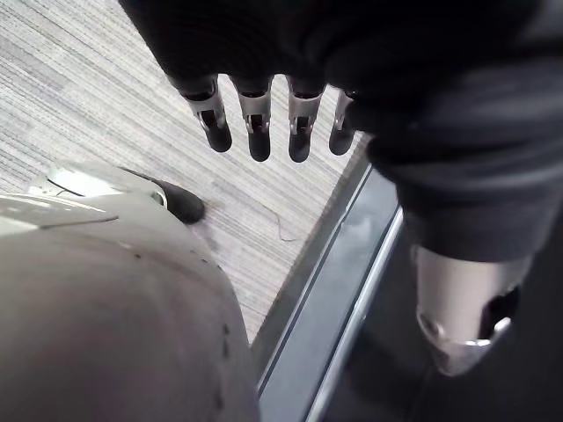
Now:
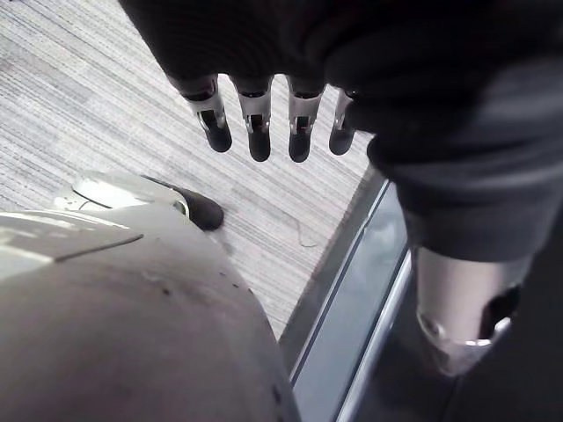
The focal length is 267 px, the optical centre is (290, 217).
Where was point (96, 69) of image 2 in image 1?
[72, 56]
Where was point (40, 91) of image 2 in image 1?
[14, 77]
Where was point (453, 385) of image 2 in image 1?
[421, 372]
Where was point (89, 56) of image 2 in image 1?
[65, 43]
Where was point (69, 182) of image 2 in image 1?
[43, 172]
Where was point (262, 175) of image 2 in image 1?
[244, 170]
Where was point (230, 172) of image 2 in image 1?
[212, 166]
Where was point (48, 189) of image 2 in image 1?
[21, 179]
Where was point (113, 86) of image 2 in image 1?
[89, 74]
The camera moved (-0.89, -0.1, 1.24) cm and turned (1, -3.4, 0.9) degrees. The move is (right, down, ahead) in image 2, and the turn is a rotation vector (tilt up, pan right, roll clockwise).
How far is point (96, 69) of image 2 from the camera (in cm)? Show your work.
Same point in image 1: (72, 56)
Lens distortion: small
With the camera's turn undone = (72, 56) rotated by (-1, 3.4, -0.9) degrees = (97, 72)
Disparity in y = 72 - 69 = 3 px, too small to triangulate
Depth: about 54.6 cm
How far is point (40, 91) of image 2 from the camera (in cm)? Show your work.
Same point in image 1: (14, 77)
Lens distortion: small
With the camera's turn undone = (14, 77) rotated by (-1, 3.4, -0.9) degrees = (45, 94)
Disparity in x = 45 - 40 = 5 px, too small to triangulate
Depth: about 51.5 cm
